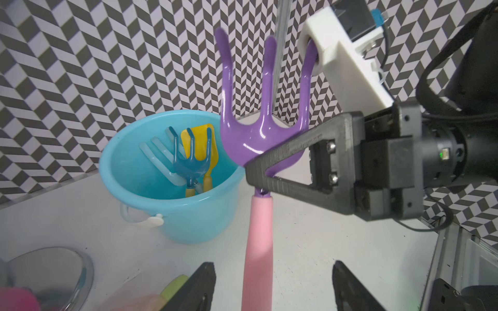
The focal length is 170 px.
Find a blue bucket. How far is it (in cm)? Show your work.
Position in the image: (196, 217)
Endpoints: (146, 116), (203, 241)
Size in pixels = √((203 − 146)² + (241 − 116)²) = 137 px
True size ≈ 25.2 cm
Distance = focal length × true size ÷ size in pixels = 170 × 25.2 ÷ 137 = 31.3 cm
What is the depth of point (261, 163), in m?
0.14
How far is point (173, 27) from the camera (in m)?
0.42
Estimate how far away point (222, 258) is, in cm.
35.2
